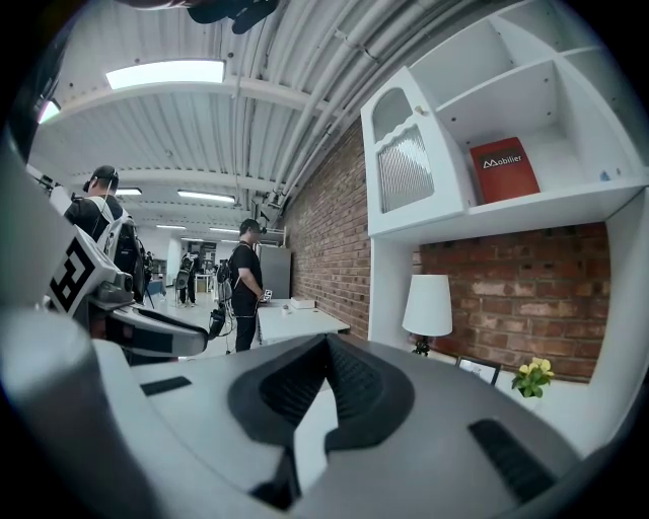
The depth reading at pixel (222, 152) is 189.3 cm.
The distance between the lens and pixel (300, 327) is 102.7 cm.
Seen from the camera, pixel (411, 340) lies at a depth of 60.0 cm.
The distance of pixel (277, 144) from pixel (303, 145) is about 46.9 cm.
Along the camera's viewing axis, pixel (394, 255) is 55.6 cm out.
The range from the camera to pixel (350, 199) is 118.8 cm.
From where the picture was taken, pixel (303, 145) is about 175.8 cm away.
